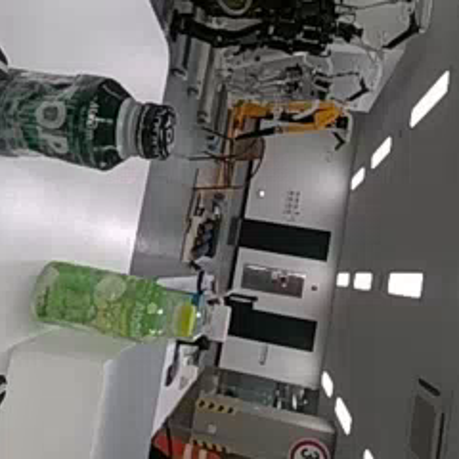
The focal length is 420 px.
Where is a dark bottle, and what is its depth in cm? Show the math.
Pixel: (71, 119)
Endpoints: (69, 160), (83, 75)
Apparent span = √((83 − 69)² + (160 − 75)²) = 86 px
Actual span ≈ 5.7 cm
Depth = focal length × actual span ÷ apparent span = 420 × 5.7 ÷ 86 = 27.8 cm
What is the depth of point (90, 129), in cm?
26.3
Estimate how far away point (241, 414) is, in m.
8.030
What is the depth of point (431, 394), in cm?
392.8
